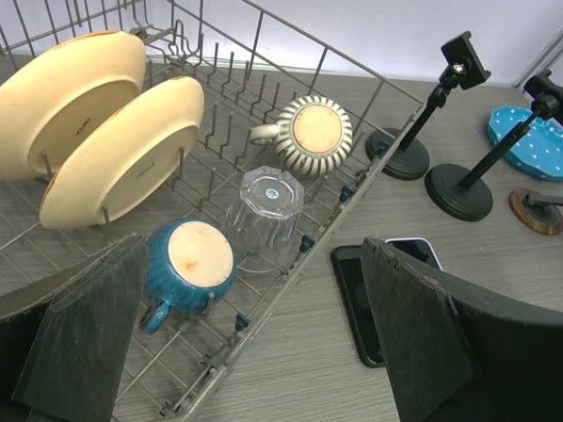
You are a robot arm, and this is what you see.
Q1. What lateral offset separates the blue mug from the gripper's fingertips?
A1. left by 2.2 in

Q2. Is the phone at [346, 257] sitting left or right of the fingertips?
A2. right

